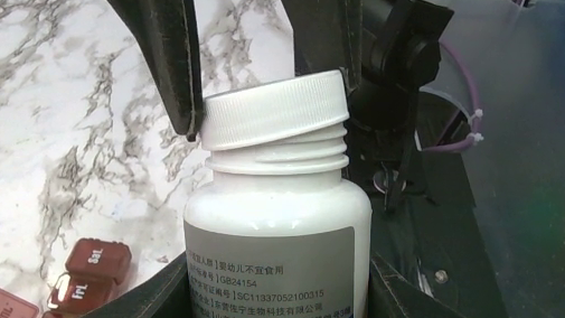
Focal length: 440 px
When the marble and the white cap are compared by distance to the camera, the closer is the white cap.
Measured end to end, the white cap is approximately 3 cm.
